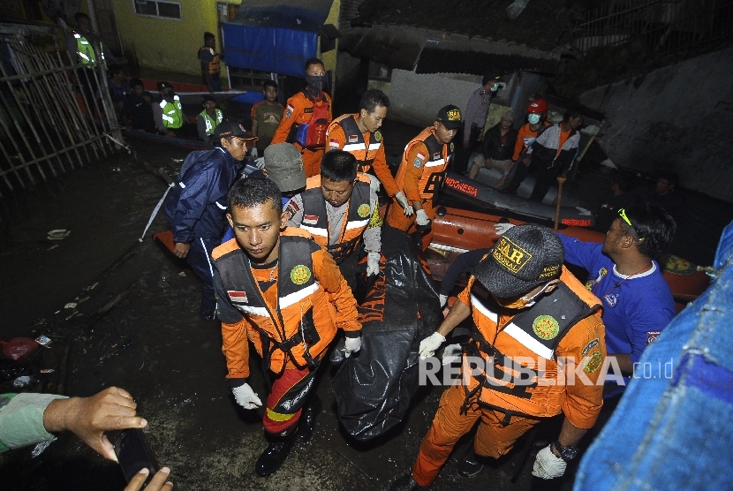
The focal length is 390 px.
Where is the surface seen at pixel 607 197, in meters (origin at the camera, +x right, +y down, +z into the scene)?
(5.28, -1.06, 8.51)

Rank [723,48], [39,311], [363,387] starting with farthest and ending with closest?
[723,48]
[39,311]
[363,387]

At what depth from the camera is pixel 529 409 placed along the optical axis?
2410mm

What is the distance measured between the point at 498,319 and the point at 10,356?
4.11m

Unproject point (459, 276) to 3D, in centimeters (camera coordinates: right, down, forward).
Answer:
(93, 31, 388)

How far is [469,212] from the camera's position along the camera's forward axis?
5.32 m

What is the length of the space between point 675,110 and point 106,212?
483 inches

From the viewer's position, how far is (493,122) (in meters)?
9.93

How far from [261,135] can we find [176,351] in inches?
181

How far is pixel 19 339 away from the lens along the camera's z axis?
140 inches

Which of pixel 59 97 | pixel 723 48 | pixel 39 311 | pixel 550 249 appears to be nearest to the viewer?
pixel 550 249

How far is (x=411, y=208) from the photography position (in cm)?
465

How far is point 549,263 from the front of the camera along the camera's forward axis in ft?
6.29

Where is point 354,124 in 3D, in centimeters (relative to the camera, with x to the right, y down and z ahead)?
(-14, -147, 470)

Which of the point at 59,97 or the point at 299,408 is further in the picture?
the point at 59,97

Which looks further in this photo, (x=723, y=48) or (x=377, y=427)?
(x=723, y=48)

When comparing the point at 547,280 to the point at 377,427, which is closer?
the point at 547,280

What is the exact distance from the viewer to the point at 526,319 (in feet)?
7.26

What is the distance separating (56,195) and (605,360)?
7.60m

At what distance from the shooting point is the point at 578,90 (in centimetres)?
1124

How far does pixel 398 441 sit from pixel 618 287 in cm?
214

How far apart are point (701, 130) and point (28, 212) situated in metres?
13.4

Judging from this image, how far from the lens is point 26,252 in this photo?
495 cm
